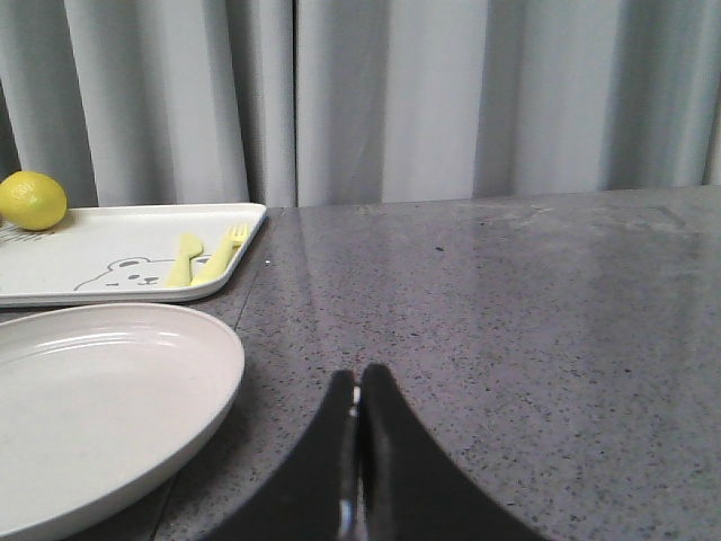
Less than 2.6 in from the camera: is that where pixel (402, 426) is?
No
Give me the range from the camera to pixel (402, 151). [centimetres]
71.4 cm
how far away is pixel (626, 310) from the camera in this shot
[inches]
15.7 in
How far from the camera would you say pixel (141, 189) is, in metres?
0.732 m
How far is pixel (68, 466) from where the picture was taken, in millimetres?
262 mm
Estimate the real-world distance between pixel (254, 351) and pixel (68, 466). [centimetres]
12.7 cm
